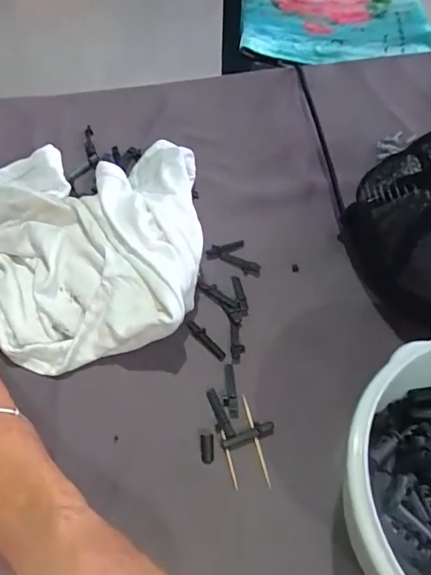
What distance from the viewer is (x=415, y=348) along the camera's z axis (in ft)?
0.87

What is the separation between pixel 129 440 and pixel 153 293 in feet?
0.32

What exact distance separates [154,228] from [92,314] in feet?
0.25

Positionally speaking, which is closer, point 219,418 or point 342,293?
point 219,418

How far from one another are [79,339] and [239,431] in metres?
0.13

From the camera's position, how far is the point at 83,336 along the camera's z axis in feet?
1.10

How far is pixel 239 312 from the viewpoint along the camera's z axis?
0.36m

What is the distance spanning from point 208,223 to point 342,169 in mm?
150

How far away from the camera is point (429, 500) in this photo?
0.809 ft

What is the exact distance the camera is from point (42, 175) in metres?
0.44

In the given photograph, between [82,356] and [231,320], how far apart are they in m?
0.11

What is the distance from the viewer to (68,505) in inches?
9.19

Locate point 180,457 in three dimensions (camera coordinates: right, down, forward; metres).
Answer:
(-0.022, 0.108, 0.306)

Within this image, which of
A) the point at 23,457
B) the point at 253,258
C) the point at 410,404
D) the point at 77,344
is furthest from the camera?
the point at 253,258

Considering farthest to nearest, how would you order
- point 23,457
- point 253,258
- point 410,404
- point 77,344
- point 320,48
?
point 320,48 > point 253,258 > point 77,344 > point 410,404 > point 23,457

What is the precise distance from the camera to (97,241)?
346 mm

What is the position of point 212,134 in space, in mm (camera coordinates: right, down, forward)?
(-3, -158, 489)

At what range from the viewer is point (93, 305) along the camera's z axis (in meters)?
0.33

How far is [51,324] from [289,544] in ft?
0.69

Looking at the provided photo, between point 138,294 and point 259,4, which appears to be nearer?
point 138,294

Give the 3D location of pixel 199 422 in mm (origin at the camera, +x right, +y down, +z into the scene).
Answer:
(-10, 89, 317)

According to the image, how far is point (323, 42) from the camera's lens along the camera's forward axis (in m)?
0.88

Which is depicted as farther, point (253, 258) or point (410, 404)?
point (253, 258)
